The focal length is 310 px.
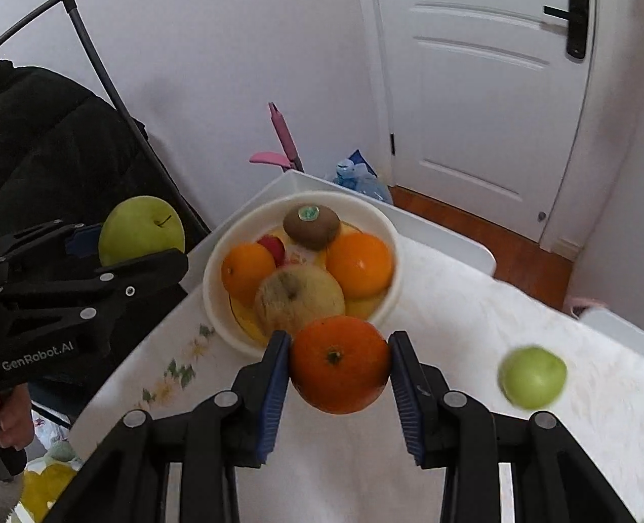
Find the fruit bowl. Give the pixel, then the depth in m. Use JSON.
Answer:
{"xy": [389, 225], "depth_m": 0.295}

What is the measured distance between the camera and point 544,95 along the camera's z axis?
683 millimetres

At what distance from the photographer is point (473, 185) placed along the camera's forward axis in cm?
115.5

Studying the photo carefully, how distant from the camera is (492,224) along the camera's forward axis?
1.212 metres

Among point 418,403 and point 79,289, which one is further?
point 79,289

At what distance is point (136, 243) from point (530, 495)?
0.187 metres

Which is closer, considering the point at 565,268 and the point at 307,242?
the point at 307,242

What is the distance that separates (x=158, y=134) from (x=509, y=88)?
3.385ft

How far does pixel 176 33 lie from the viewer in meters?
0.509

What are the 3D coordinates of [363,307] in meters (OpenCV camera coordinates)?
(0.036, 0.040, 0.268)

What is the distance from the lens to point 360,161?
4.111 ft

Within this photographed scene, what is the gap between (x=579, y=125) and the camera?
0.649 m

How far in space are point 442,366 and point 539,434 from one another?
0.620 feet

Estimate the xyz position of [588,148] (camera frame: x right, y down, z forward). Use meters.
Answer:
(0.851, -0.367, 0.672)

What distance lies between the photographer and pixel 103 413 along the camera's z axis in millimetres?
252

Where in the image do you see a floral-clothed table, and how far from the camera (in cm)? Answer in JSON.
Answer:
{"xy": [513, 321], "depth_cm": 23.6}

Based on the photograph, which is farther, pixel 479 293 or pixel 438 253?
pixel 438 253

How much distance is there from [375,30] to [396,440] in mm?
1211

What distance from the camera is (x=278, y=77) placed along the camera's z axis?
2.580 feet
